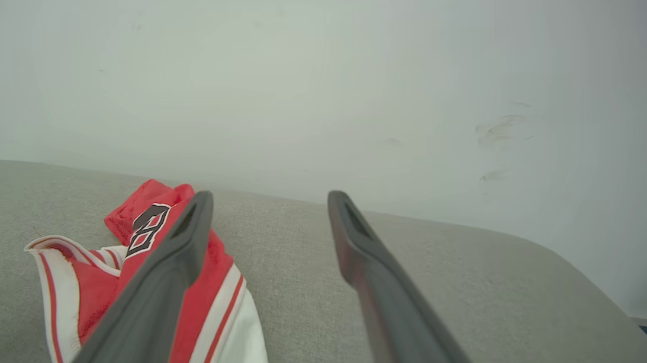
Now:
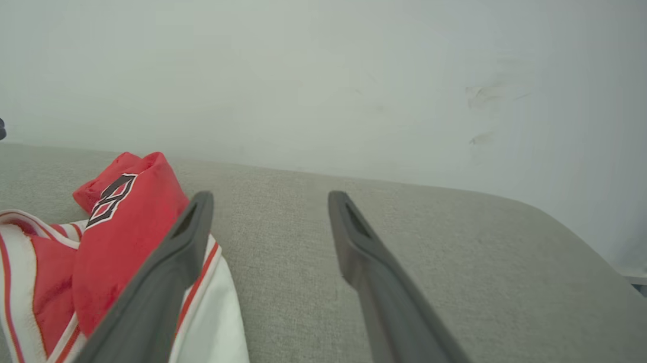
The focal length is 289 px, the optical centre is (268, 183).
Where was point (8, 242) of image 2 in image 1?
[52, 267]
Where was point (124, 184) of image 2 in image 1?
[158, 216]
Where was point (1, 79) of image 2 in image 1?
[33, 101]
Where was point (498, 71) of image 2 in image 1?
[506, 113]
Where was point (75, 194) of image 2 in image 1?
[106, 219]
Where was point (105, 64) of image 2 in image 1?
[132, 92]
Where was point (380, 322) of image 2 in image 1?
on the gripper
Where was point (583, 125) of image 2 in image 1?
[591, 166]
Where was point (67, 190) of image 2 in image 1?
[96, 214]
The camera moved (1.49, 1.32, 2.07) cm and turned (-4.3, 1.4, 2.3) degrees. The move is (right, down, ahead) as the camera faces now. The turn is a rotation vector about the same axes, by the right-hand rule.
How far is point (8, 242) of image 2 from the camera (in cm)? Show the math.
Match in image 1: (52, 267)
Lens distortion: too large to triangulate
Estimated depth ≈ 19.8 cm
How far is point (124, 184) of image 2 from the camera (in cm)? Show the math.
Match in image 1: (158, 216)
Lens distortion: small
With the camera's turn undone = (158, 216) rotated by (4.3, -1.4, -2.3) degrees = (152, 199)
Parallax in x = 152 − 124 = 28 px
Pixels from centre = 152 − 268 = -116 px
Depth = (focal length × move right − pixels from centre × move ahead) / parallax = (289 × 1.49 − (-116) × 2.07) / 28 = (430.61 − (-240.12)) / 28 = 670.73 / 28 = 24.0 cm
